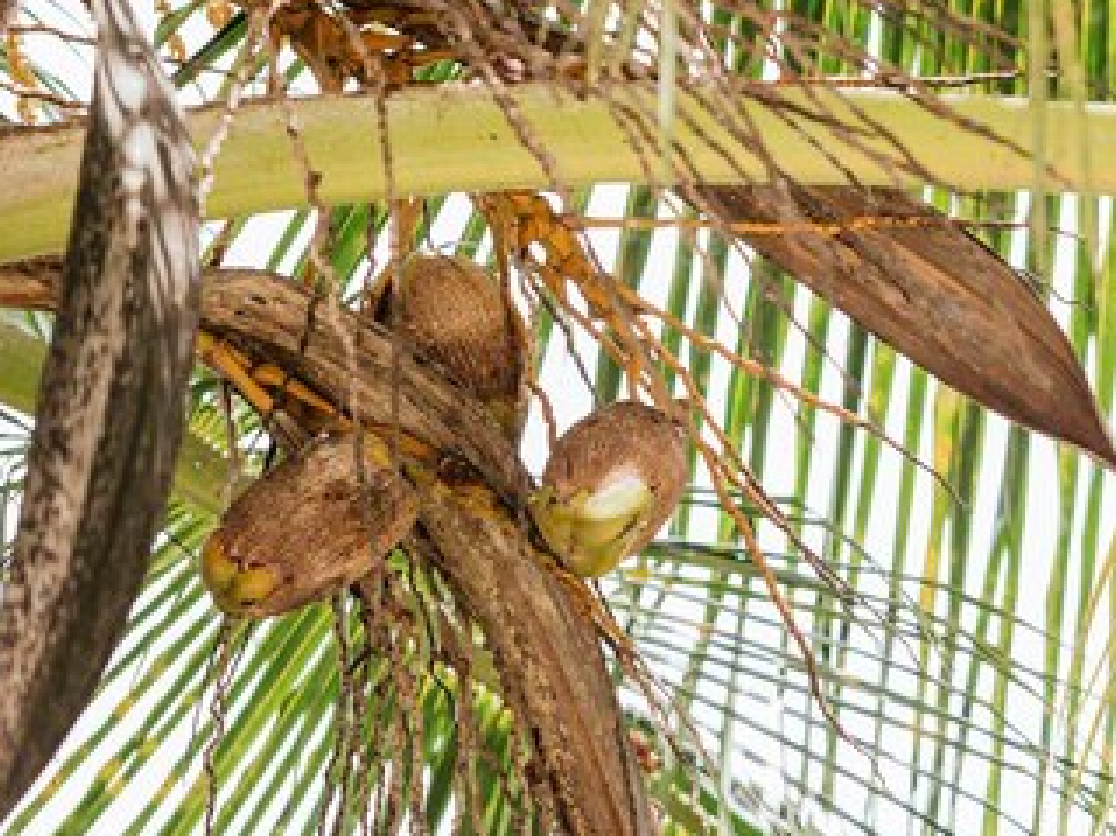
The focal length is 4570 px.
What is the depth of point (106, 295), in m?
3.06
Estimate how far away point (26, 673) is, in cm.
303.4
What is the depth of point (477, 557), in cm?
398.1
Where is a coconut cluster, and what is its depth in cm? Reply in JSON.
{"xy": [383, 501], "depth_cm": 387.6}
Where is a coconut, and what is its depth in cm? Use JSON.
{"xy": [309, 526], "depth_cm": 386.7}
